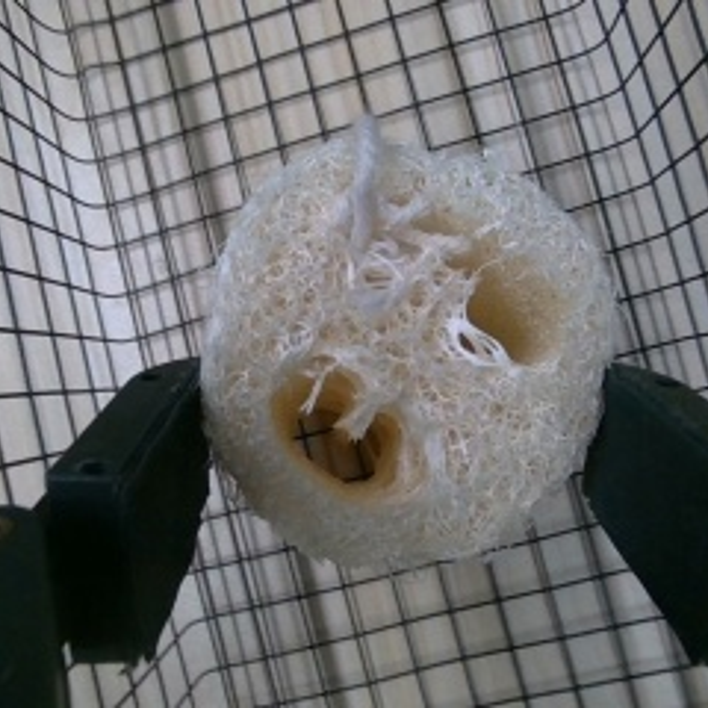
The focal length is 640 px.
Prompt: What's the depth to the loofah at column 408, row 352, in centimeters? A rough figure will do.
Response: That's 9 centimeters.

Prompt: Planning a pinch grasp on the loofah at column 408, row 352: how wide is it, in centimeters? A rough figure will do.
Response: About 6 centimeters, judging by the image.

